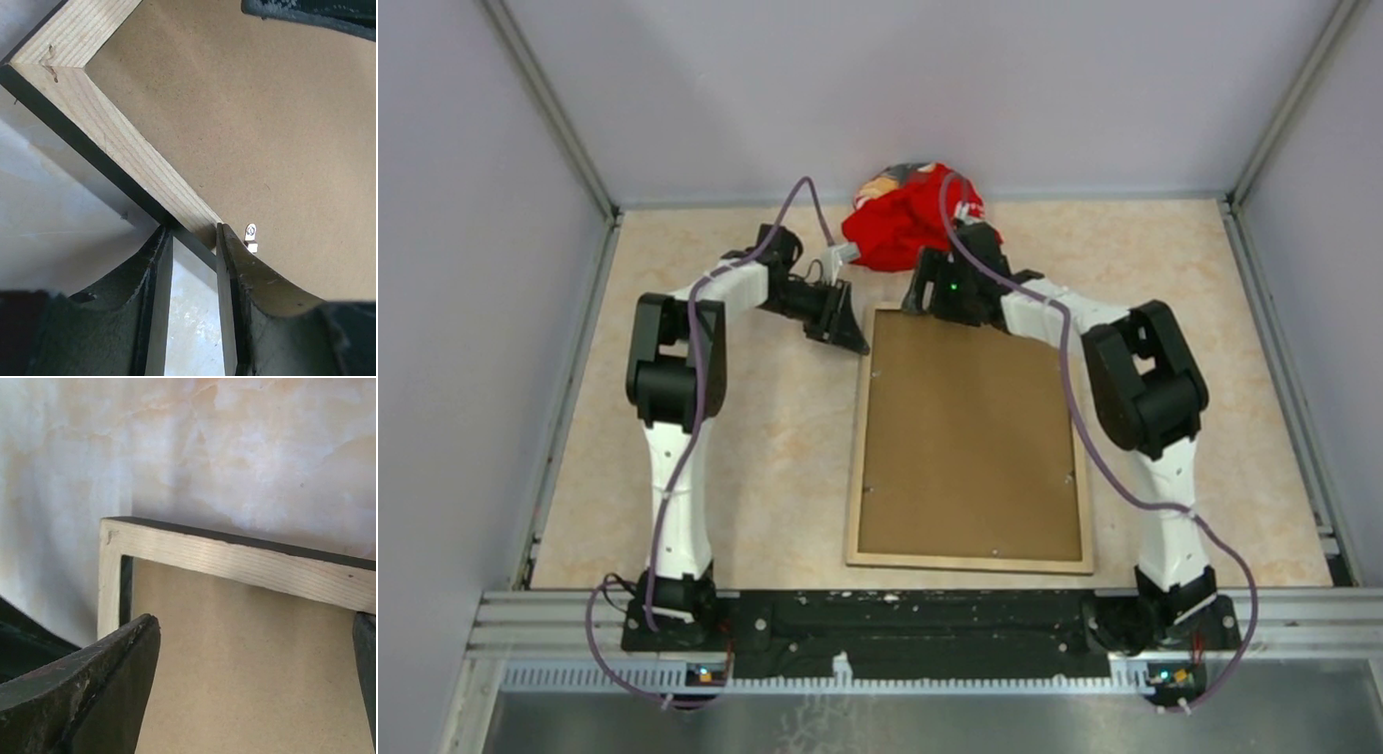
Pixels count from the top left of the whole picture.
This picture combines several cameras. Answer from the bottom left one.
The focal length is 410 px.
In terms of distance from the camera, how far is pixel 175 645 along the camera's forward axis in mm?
199

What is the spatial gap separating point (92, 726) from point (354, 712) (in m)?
0.102

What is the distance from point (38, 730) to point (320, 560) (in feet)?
0.330

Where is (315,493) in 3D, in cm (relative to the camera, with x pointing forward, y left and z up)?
(15.7, -5.1, 2.9)

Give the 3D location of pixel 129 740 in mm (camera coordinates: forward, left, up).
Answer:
(122, 16, -50)

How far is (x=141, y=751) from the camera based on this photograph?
226 mm

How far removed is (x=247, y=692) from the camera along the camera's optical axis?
0.178m

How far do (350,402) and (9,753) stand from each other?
14.6cm

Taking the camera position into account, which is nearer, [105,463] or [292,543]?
[292,543]

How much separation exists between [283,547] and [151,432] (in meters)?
0.091

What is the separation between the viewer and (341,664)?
0.491ft

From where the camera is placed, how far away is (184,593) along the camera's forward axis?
19.2 cm

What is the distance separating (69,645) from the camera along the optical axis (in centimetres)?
22.5

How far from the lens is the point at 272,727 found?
0.173 meters

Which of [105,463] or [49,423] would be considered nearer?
[105,463]

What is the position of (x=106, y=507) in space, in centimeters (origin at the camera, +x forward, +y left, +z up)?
(23.0, 4.2, 3.2)

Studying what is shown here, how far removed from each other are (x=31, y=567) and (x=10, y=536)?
0.090 feet

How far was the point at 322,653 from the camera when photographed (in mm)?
154

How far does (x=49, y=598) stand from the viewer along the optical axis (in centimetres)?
27.1

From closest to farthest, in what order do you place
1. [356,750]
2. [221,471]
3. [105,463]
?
[356,750]
[221,471]
[105,463]

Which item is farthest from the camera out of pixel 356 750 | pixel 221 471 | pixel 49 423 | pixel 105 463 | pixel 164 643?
pixel 49 423

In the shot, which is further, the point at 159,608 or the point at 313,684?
the point at 159,608

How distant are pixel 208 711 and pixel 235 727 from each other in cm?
1.5
